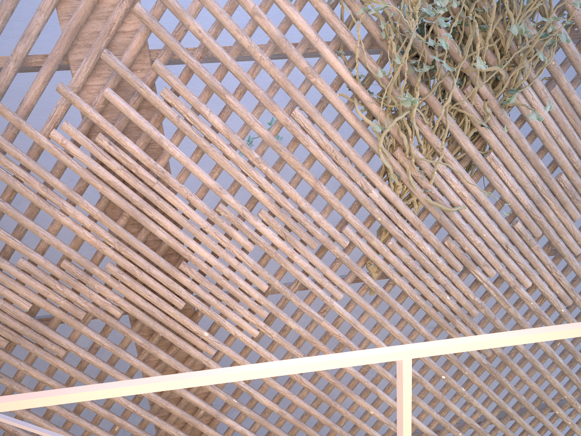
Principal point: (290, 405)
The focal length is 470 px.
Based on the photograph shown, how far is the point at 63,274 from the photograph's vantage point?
5.17 ft

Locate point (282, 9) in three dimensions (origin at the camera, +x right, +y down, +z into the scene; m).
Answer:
(-0.02, -1.23, 1.45)

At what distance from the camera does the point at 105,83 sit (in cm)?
146

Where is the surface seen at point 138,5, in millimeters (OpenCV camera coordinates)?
(-443, -1163, 1359)

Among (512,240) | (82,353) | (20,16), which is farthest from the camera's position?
(20,16)

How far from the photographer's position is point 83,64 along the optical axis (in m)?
1.43

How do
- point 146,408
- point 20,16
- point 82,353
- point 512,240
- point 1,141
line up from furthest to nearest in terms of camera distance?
point 146,408, point 20,16, point 512,240, point 82,353, point 1,141

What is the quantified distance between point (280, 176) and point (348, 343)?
26.1 inches

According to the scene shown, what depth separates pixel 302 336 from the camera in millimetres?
1849

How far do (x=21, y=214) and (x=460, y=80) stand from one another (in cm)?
156

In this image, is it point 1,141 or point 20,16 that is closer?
point 1,141

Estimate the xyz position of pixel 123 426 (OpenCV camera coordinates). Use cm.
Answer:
(-65, 8, 182)

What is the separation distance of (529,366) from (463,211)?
227 cm

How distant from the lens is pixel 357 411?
12.0ft

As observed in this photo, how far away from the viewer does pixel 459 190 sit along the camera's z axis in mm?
1771

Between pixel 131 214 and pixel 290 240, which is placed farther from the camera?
pixel 290 240

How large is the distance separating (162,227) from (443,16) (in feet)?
3.96

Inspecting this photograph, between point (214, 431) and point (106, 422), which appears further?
point (106, 422)

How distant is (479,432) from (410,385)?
199cm

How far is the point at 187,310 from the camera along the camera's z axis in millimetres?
1796

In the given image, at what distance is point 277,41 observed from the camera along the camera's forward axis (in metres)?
1.47

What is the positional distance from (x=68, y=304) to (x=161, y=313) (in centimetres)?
31

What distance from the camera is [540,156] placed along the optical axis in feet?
6.07
